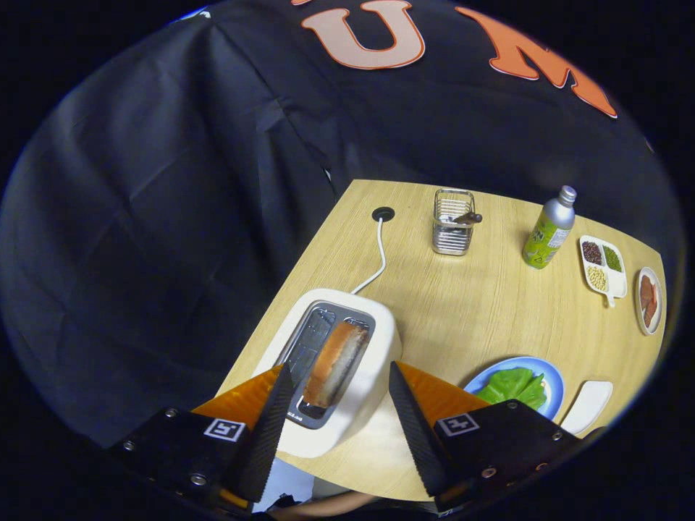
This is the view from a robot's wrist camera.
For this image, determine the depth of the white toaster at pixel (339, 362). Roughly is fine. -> About 0.17 meters from the camera.
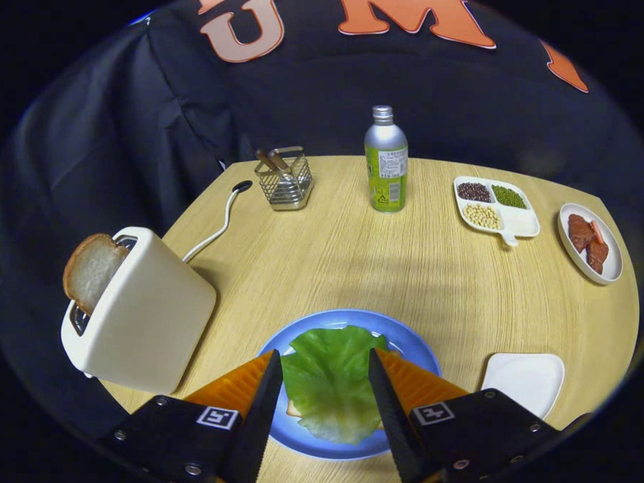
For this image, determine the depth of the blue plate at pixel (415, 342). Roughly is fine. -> About 0.21 meters from the camera.
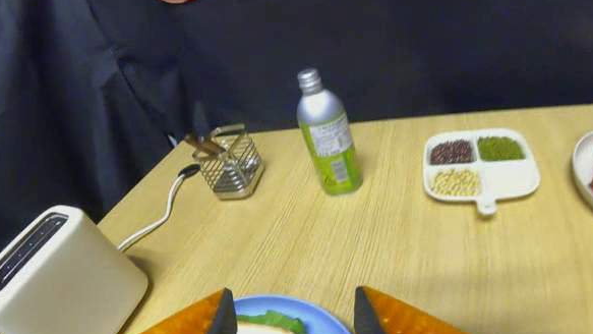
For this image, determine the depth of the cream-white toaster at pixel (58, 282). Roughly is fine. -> About 0.28 meters from the camera.
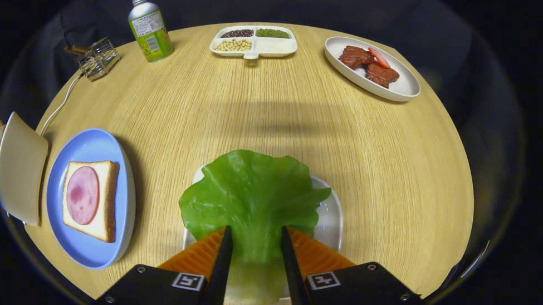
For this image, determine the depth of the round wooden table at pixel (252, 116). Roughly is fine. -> About 0.22 meters from the camera.
